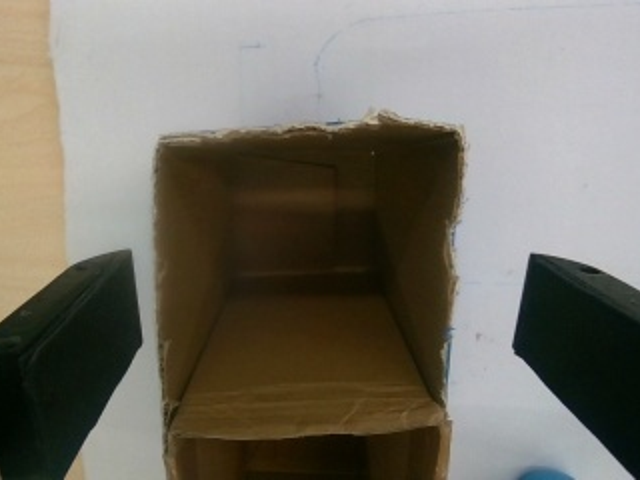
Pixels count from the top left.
How far is the spot at pixel (145, 263) away from the cardboard box at pixel (309, 301)? Answer in a sentence.
The straight-line distance between the spot at pixel (145, 263) and the cardboard box at pixel (309, 301) is 13.1 centimeters.
What's the distance between the spot at pixel (591, 237) and the spot at pixel (593, 85)? Answer in a sentence.
The spot at pixel (593, 85) lies at a distance from the spot at pixel (591, 237) of about 9.8 centimeters.
What is the distance between the camera and the cardboard box at pixel (309, 301)? Answer in a sentence.
Looking through the camera, the cardboard box at pixel (309, 301) is about 26.1 centimeters away.
How far away does the spot at pixel (115, 423) sit from the point where this was shot? Answer in a sentence.
The spot at pixel (115, 423) sits 32.5 centimeters from the camera.
How far does the spot at pixel (593, 85) lie from the point of view of this shot? Answer in a sentence.
In this image, the depth of the spot at pixel (593, 85) is roughly 29.2 centimeters.
Between the spot at pixel (115, 423) and the spot at pixel (167, 73), what's the distance? Answer in a sentence.
distance from the spot at pixel (115, 423) to the spot at pixel (167, 73) is roughly 26.7 centimeters
How far away does the spot at pixel (145, 263) sit from the point where this was shot? Answer in a sentence.
The range from the camera to the spot at pixel (145, 263) is 30.8 centimeters.
Please compute the straight-line distance between the spot at pixel (469, 265) and the spot at pixel (509, 27). Answer in a sentence.
The real-world distance between the spot at pixel (469, 265) and the spot at pixel (509, 27) is approximately 15.6 centimeters.
